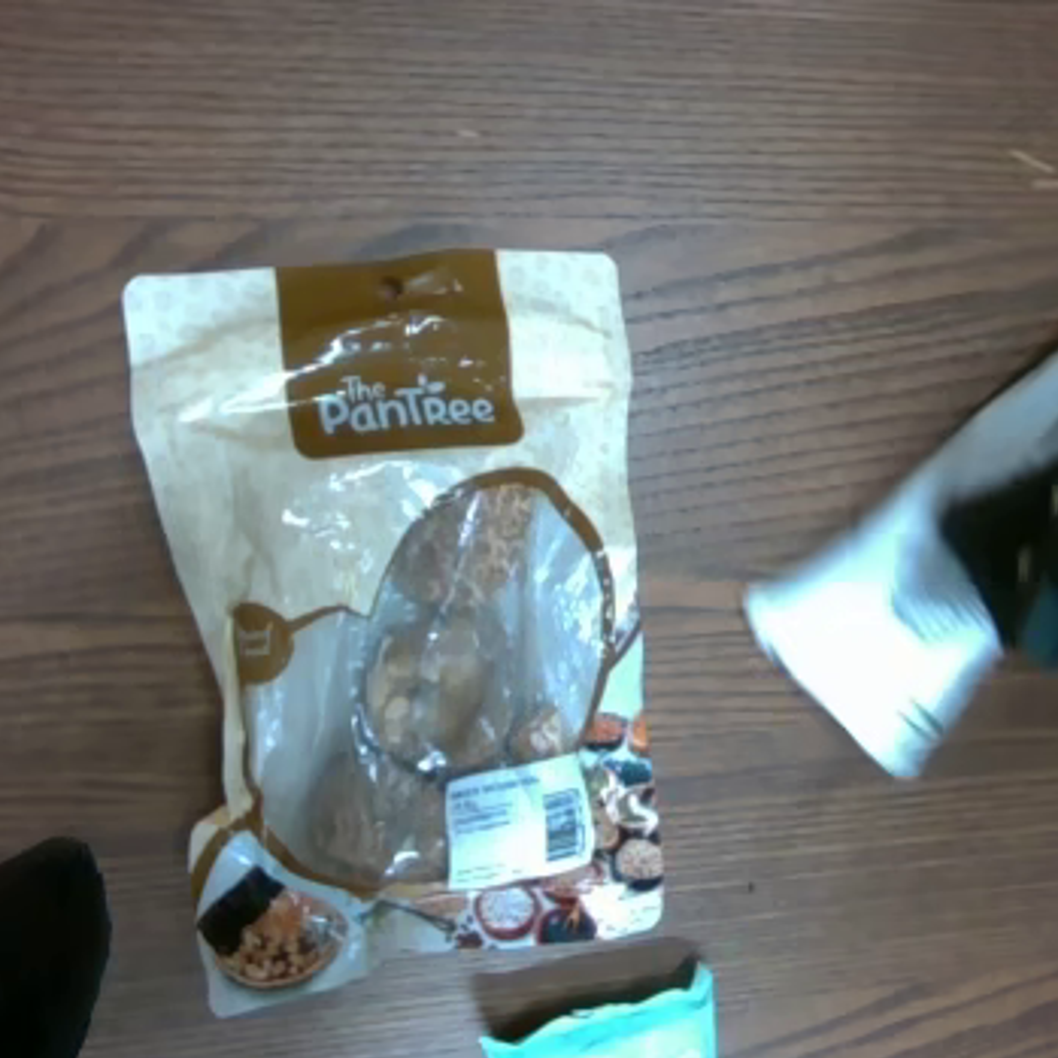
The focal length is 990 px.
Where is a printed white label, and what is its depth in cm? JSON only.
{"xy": [519, 807], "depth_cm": 31.5}
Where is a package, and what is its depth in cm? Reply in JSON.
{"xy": [383, 404], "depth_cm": 29.6}
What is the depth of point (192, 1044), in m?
0.320
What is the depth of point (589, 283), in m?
0.330
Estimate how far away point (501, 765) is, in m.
0.314
